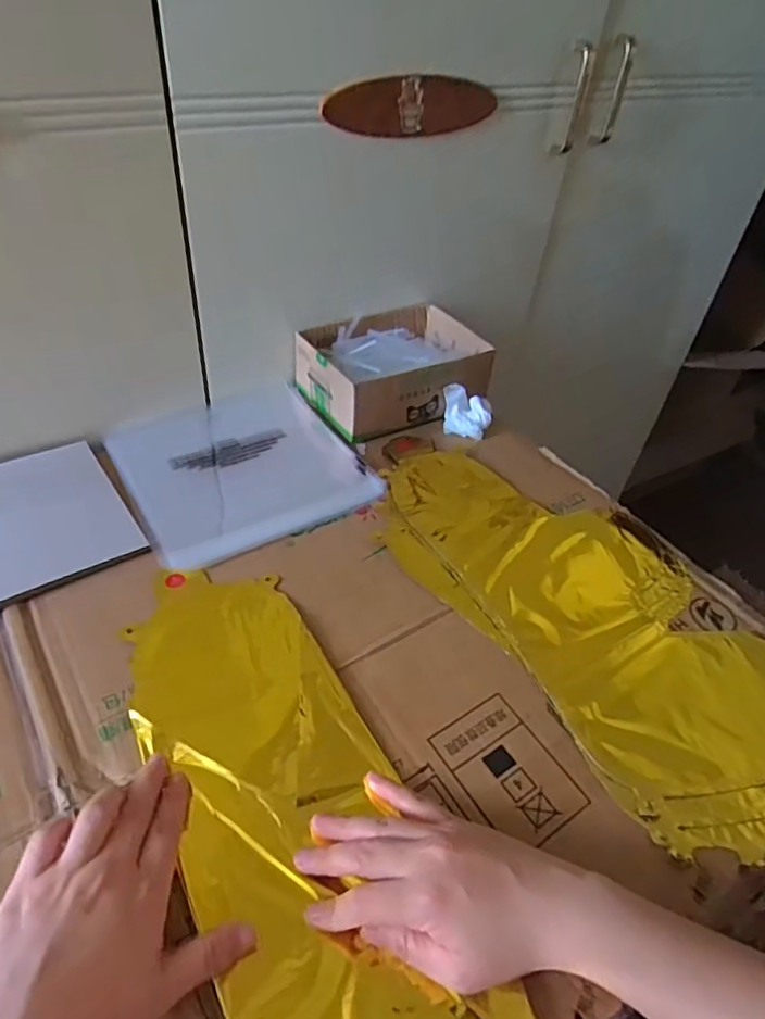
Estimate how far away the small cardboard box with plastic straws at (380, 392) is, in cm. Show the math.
Edge pixels: (301, 394), (495, 349)
True size ≈ 22.0 cm
Apparent size = √((495 - 301)² + (394 - 349)²) = 199 px
Focal length ≈ 620 px
Distance from the camera = focal length × true size / apparent size = 620 × 22.0 / 199 = 68.5 cm
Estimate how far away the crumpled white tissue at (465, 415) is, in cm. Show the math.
Edge pixels: (463, 387), (464, 438)
True size ≈ 5.5 cm
Apparent size = √((464 - 463)² + (438 - 387)²) = 51 px
Distance from the camera = focal length × true size / apparent size = 620 × 5.5 / 51 = 66.9 cm
